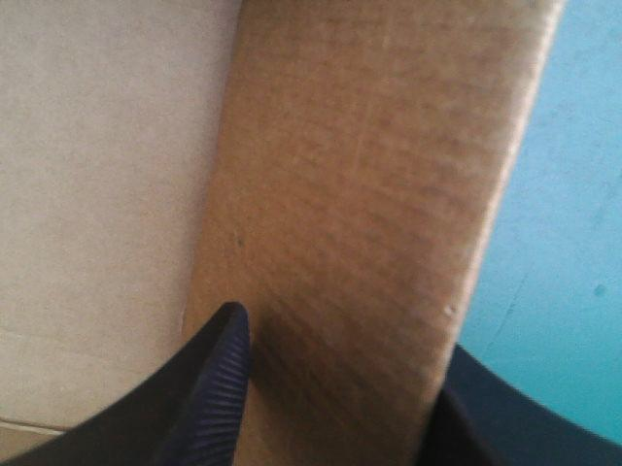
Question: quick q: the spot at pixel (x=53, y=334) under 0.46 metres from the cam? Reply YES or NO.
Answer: YES

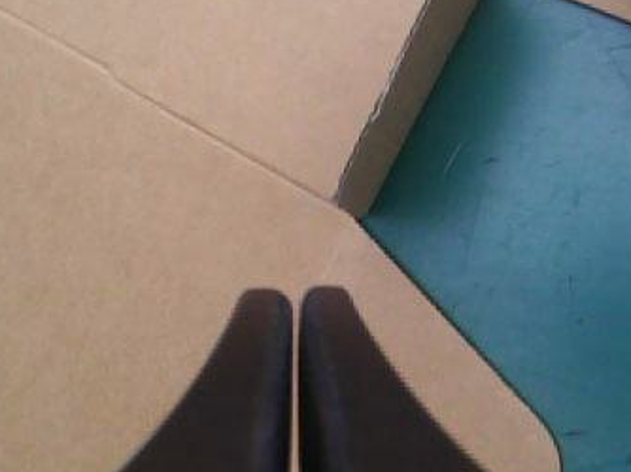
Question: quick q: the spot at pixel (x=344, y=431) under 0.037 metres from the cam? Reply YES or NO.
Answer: NO

